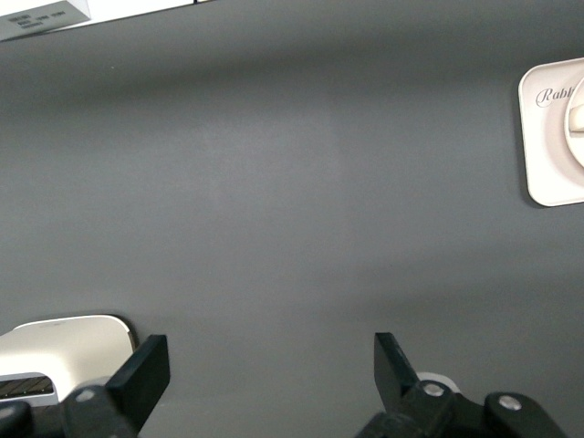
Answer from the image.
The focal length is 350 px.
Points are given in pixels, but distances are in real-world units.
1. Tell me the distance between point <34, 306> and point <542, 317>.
~34.9 inches
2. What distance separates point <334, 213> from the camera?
~23.3 inches
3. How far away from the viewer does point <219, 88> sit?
~22.9 inches
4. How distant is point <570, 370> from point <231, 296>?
~23.1 inches
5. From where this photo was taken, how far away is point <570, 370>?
~23.3 inches
